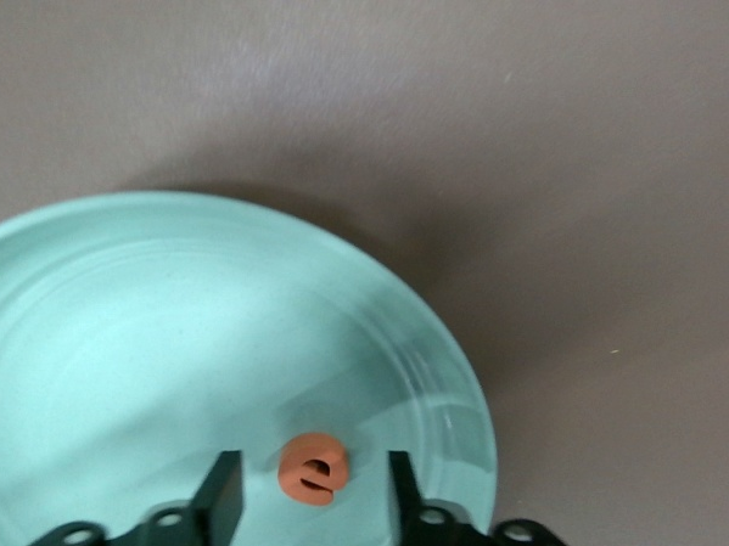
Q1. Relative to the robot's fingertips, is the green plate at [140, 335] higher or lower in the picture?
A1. The green plate at [140, 335] is higher in the picture.

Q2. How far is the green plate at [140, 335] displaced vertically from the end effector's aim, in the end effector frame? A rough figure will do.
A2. Target offset 2 in up.

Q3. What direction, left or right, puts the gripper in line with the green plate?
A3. Hmm, left.

